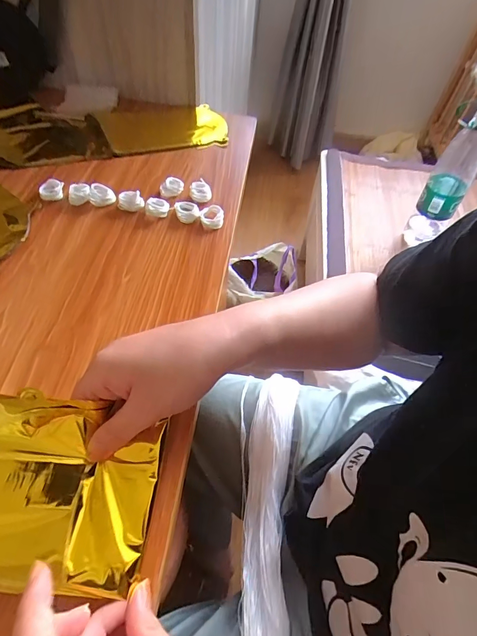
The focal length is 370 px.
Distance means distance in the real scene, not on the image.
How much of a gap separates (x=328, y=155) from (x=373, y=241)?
0.316 metres

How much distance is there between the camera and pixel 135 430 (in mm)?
252

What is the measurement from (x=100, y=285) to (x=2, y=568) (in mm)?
234

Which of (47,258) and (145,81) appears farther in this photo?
(145,81)

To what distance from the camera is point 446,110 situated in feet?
4.693

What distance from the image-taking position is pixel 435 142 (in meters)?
1.645

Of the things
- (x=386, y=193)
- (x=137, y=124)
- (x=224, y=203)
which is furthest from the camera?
(x=386, y=193)

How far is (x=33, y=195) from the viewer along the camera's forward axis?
441 mm

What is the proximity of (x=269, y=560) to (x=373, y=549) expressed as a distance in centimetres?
16.1

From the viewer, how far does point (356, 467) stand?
383 mm

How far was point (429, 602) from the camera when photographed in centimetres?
24.5

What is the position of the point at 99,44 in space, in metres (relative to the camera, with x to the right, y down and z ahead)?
(-0.211, -0.414, 0.561)

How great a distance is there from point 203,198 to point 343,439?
36.0 cm

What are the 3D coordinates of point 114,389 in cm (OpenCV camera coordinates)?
(-8.4, 4.8, 25.0)

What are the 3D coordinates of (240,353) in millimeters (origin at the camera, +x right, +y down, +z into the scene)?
(1, 25, 263)

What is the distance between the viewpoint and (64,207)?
44.4cm

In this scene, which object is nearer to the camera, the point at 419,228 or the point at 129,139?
the point at 129,139

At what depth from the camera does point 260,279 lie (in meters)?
1.265

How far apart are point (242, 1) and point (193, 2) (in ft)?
1.828

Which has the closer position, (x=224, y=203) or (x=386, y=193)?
(x=224, y=203)

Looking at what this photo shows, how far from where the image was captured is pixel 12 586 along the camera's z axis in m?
0.214

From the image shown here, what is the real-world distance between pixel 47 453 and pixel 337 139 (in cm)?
196.7

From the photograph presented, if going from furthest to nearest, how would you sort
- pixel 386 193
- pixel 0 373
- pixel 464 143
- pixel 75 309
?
1. pixel 386 193
2. pixel 464 143
3. pixel 75 309
4. pixel 0 373
